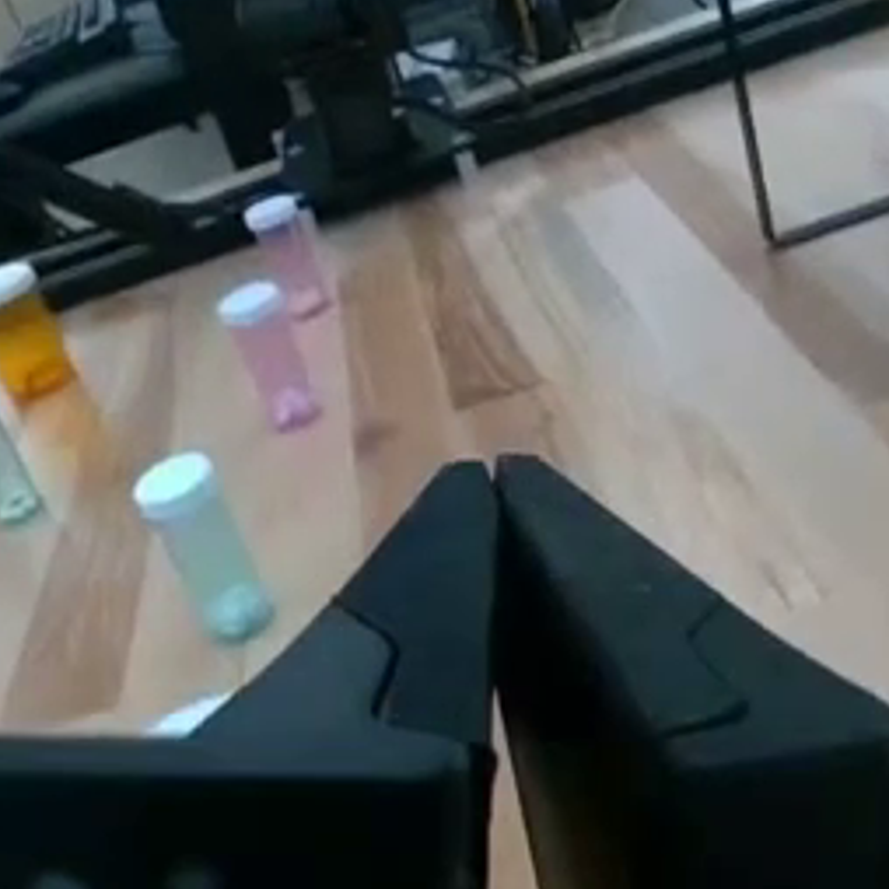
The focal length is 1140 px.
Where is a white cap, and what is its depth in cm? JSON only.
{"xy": [173, 488], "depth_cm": 35.9}
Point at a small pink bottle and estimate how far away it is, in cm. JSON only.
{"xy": [250, 309], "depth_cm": 47.7}
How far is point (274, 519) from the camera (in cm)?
44.2
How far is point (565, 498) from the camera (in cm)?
9.4
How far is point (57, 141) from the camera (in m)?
1.095
